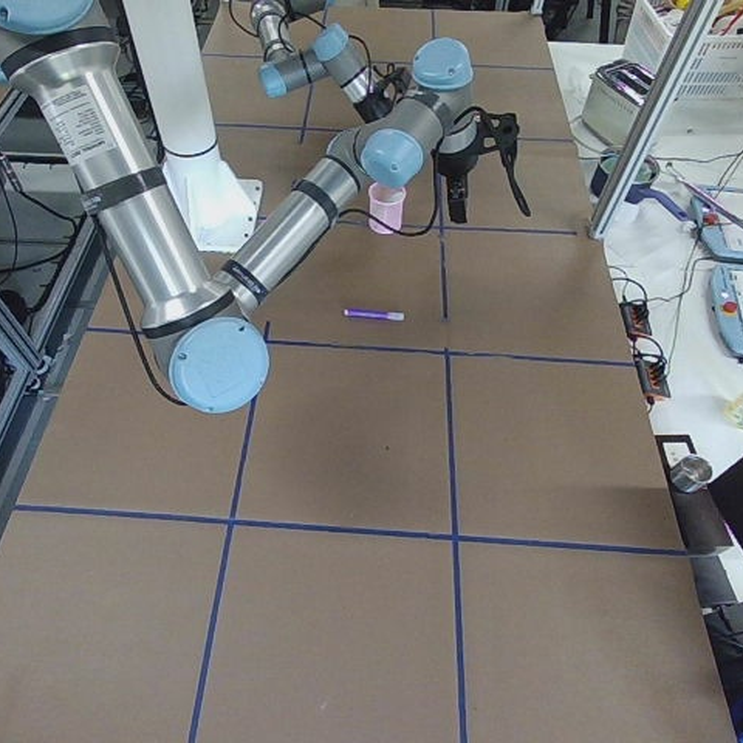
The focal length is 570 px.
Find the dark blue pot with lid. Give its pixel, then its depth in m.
(641, 189), 1.629 m
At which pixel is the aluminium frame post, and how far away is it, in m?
(657, 115), 1.155 m
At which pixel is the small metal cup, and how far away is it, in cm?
(691, 474), 108.9 cm
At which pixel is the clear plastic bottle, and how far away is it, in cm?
(742, 412), 122.3 cm
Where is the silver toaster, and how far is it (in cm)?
(618, 90), 174.0 cm
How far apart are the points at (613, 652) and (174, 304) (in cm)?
85.3
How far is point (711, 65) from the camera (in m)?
1.886
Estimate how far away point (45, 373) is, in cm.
220.8
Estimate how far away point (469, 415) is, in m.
1.150
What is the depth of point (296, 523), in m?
1.023
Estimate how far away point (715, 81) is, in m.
1.953
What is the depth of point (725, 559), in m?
1.078
